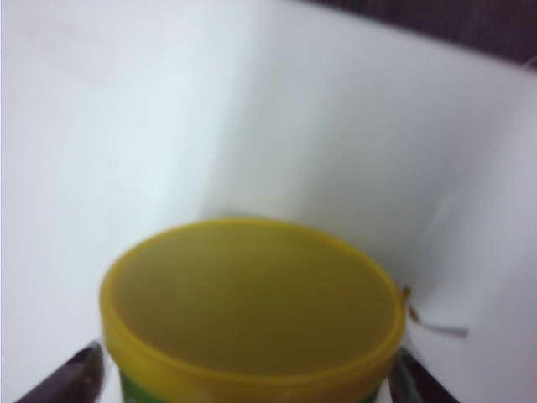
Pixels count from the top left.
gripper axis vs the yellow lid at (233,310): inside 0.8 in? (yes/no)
Yes
